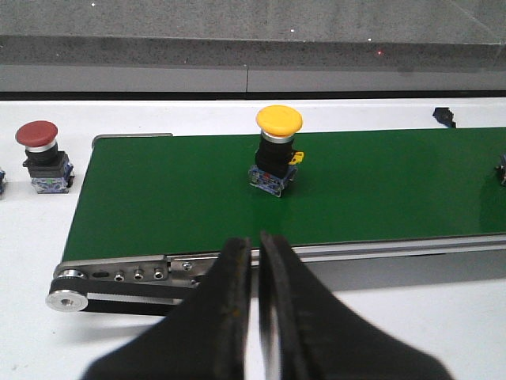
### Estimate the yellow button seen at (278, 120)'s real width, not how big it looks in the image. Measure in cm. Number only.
3.7

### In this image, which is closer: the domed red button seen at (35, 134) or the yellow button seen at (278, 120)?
yellow button

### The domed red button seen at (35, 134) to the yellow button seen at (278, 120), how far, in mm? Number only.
249

